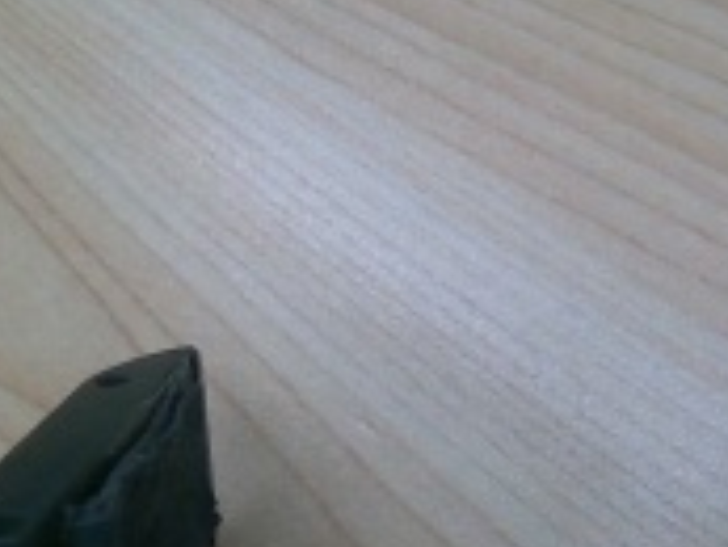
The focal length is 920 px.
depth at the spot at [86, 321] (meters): 0.123
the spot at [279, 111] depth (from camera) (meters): 0.140
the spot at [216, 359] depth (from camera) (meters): 0.118
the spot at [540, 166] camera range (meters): 0.130
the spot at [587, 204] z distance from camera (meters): 0.126
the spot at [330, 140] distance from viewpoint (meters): 0.135
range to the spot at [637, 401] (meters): 0.109
